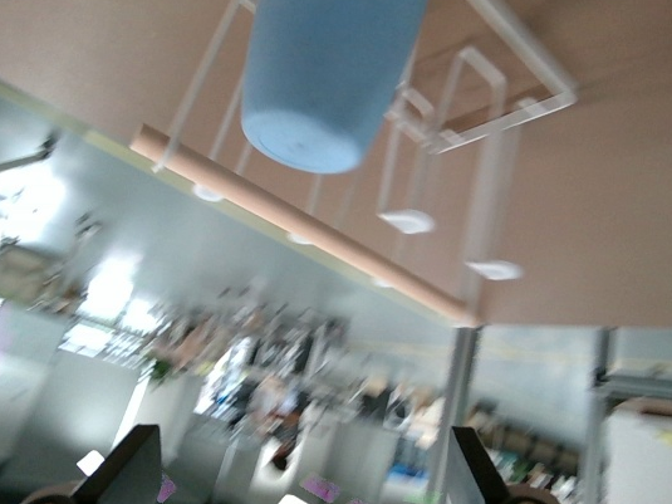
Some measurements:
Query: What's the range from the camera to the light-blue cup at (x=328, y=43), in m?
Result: 0.21m
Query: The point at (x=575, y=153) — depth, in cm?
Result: 41cm
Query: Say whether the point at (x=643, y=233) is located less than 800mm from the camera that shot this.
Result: yes
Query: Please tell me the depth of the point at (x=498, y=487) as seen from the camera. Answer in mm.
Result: 115mm
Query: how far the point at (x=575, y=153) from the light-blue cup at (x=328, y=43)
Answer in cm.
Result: 29cm
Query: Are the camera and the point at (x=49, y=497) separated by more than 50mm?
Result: yes
